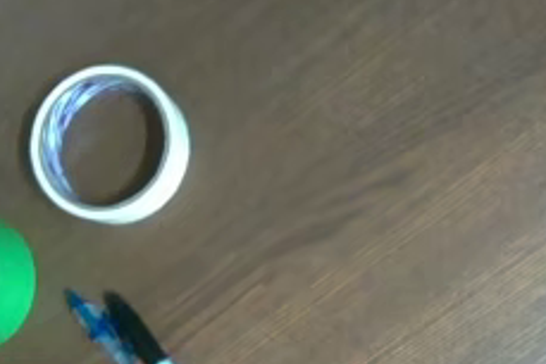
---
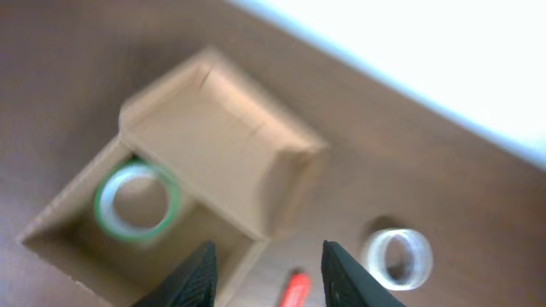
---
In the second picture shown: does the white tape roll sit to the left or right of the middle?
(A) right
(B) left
(A) right
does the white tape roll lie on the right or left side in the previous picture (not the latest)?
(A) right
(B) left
(B) left
